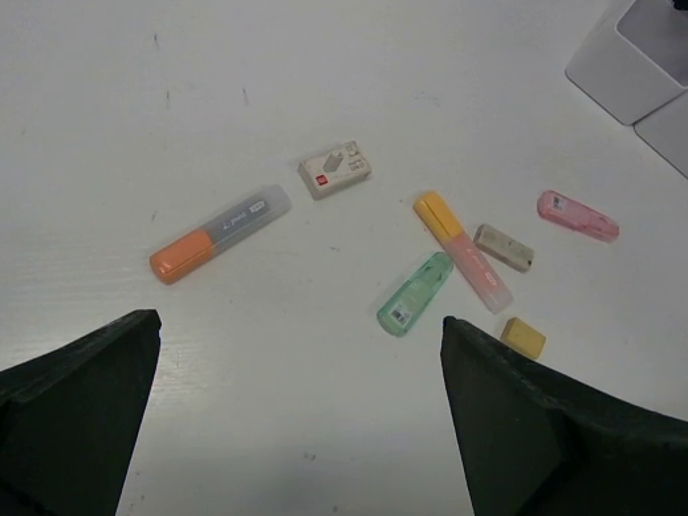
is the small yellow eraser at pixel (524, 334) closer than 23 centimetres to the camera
no
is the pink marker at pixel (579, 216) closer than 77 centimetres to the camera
yes
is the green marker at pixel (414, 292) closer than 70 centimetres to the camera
yes
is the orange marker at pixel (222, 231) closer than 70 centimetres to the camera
yes
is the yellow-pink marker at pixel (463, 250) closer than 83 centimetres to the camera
yes
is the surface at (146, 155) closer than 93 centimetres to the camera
yes
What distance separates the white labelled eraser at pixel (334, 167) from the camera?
approximately 42.9 centimetres
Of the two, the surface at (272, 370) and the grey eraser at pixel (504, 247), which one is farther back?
the grey eraser at pixel (504, 247)
